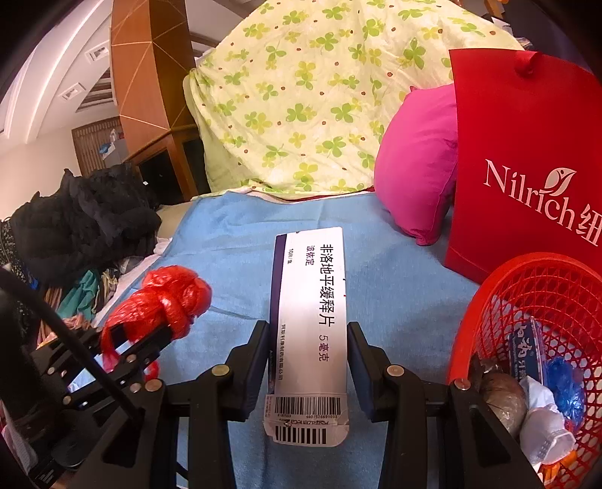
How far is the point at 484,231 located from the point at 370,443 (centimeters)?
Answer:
28.1 centimeters
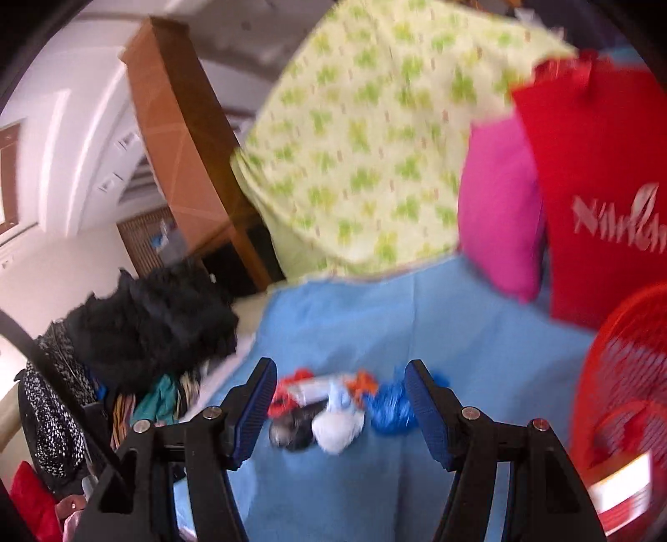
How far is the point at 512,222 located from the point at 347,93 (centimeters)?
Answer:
91.7 centimeters
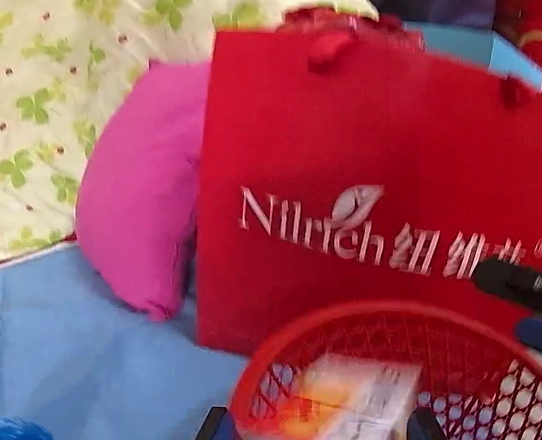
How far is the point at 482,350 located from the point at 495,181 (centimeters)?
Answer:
13.2 centimeters
